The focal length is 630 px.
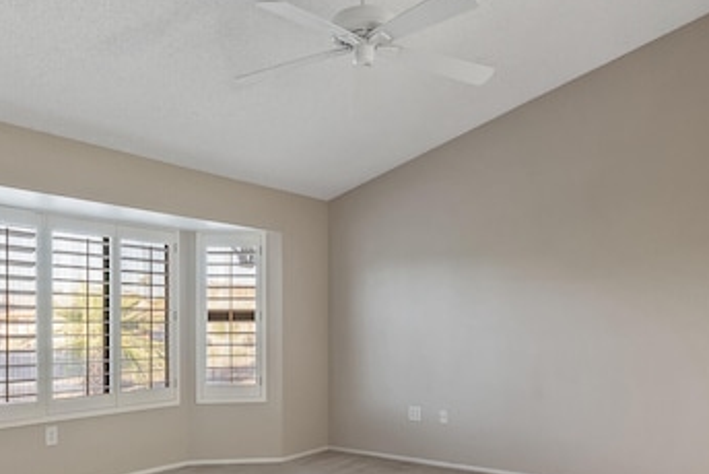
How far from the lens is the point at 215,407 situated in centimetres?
554

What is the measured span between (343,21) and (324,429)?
4.39m

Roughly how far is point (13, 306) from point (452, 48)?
3.49 m

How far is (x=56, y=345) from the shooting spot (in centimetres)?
459

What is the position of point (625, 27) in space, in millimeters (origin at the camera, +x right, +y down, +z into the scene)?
(1871, -1423, 4680)

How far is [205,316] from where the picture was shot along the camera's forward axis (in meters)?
5.62

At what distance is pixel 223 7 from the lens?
3417mm

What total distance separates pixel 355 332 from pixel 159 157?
8.22ft

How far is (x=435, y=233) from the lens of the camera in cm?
579

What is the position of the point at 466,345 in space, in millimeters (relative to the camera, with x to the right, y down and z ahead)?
(973, 958, 5475)

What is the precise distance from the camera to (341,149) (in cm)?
539

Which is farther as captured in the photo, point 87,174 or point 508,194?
point 508,194

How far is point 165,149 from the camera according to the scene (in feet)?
15.6

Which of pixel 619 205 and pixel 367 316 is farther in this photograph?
pixel 367 316

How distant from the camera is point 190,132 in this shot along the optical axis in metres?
4.57

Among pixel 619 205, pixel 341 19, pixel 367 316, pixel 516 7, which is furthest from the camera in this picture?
pixel 367 316

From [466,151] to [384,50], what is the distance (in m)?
2.82

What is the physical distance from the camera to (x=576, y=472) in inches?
190

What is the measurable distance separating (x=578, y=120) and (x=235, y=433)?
391 cm

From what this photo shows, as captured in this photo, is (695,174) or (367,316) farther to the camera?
(367,316)

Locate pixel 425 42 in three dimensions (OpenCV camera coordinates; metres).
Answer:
(0.44, -1.20, 4.16)

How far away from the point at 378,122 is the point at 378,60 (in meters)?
0.92

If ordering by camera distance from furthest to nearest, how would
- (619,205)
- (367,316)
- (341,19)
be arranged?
(367,316) > (619,205) > (341,19)
